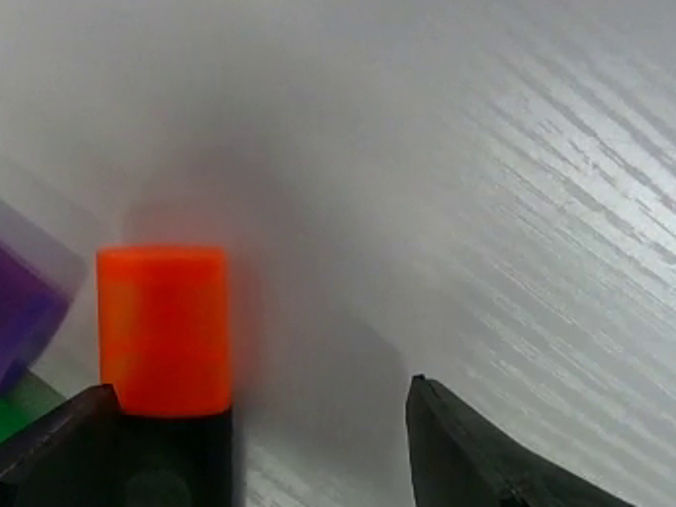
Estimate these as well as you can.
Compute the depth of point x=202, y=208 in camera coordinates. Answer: The depth is 6.2 in.
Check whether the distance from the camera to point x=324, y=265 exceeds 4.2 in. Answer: yes
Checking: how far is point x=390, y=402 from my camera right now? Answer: It's 6.2 in away.
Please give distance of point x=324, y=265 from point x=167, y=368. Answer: That's roughly 1.5 in.
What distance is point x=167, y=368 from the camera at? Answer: About 5.7 in.
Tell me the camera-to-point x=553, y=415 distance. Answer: It's about 6.1 in away.
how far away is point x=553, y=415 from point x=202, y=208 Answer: Around 3.2 in.
